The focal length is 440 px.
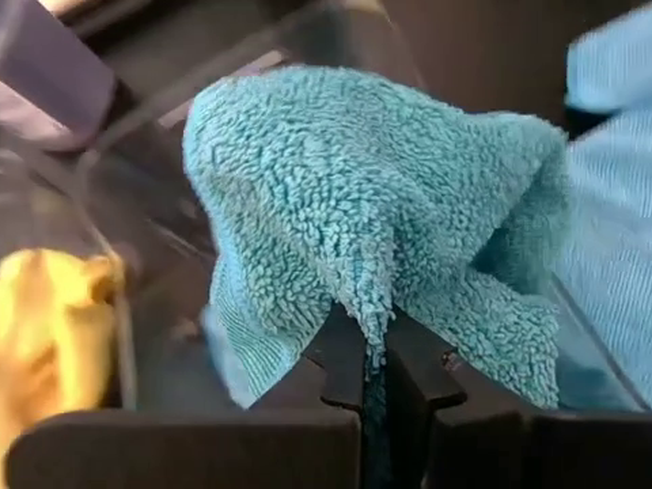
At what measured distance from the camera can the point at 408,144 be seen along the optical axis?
0.109 m

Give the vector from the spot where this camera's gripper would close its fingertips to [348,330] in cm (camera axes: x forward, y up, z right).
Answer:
(-2.5, 0.4, -0.6)

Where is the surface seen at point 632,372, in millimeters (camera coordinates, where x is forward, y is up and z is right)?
(175, -52, 124)

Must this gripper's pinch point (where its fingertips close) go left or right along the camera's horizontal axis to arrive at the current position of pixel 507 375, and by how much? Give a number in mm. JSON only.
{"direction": "right", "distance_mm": 32}

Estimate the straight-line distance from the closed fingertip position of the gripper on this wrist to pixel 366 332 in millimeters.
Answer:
25

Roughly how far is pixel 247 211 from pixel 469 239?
0.054m

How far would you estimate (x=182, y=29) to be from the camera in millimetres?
426

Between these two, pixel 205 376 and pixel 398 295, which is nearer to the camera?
pixel 398 295

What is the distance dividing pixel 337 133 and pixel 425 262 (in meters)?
0.037

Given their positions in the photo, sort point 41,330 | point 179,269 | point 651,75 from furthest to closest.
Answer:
point 179,269 → point 41,330 → point 651,75

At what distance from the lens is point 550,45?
27.1 centimetres

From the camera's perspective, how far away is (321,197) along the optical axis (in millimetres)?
97

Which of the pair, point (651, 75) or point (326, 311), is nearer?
point (326, 311)

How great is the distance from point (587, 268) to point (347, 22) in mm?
257

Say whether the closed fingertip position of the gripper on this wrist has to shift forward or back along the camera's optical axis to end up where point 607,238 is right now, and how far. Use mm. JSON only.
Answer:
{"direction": "forward", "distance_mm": 96}

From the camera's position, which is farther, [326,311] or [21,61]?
[21,61]

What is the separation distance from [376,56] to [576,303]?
219 millimetres

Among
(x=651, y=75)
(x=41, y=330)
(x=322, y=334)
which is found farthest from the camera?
(x=41, y=330)

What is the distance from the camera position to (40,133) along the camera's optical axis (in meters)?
0.387

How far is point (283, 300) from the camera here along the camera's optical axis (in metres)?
0.104

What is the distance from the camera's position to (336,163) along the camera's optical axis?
0.099 meters

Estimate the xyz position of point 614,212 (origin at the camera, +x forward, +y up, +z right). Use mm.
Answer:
(207, 15, 137)

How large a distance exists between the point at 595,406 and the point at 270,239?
0.158 meters

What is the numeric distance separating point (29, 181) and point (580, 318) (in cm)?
47.1

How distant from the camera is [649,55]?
21.5 cm

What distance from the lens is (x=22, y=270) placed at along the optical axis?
277mm

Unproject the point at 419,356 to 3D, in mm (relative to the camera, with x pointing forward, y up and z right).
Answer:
(73, -19, 15)
